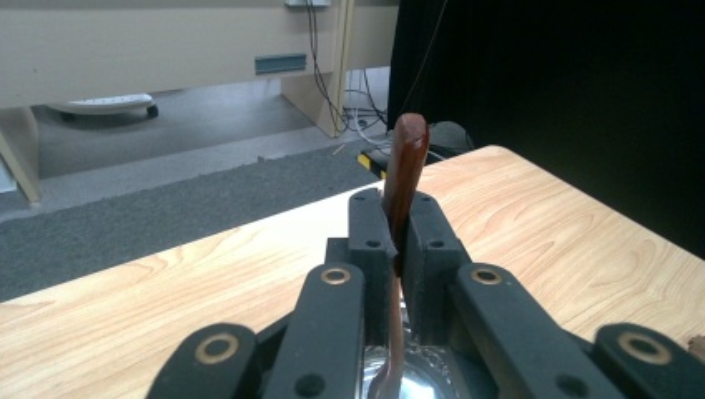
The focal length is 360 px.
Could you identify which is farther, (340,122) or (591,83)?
(340,122)

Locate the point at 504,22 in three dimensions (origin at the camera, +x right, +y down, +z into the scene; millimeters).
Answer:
(548, -642, 1301)

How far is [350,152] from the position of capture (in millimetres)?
1648

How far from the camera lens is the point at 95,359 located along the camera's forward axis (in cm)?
24.8

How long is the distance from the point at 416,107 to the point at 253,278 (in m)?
1.255

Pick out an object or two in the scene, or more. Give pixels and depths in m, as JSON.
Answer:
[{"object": "wooden spoon", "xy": [406, 178], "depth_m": 0.087}]

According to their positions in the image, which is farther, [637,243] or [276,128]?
[276,128]

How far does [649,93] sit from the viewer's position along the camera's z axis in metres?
0.990

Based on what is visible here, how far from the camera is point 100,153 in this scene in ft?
4.644

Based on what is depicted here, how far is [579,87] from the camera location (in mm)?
1135

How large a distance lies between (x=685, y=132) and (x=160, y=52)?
153.8cm

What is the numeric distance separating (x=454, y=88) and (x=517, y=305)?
1559mm

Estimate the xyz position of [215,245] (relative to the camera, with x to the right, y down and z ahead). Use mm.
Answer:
(-132, 44, 343)

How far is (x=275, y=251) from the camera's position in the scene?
34.5cm

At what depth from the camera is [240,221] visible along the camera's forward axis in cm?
120.0

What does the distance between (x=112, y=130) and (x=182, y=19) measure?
2.326 feet

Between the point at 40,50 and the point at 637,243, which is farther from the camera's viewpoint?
the point at 40,50

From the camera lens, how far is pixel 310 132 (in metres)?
1.741
